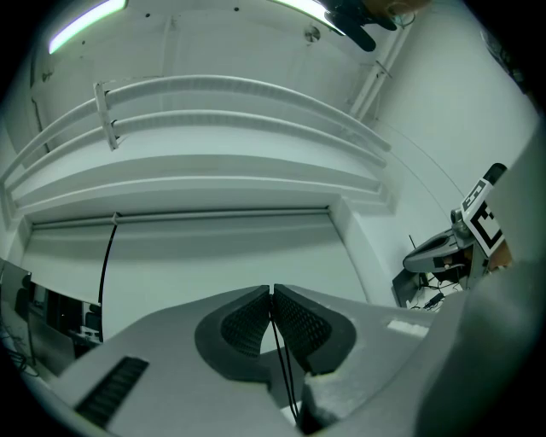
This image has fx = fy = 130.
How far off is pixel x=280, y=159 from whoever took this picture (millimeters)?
~898 mm.

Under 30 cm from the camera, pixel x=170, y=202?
No.

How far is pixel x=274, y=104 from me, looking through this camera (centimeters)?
~142.9 cm.

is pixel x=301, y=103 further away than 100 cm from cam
No.

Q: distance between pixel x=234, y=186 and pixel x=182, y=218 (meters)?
~0.411 m.

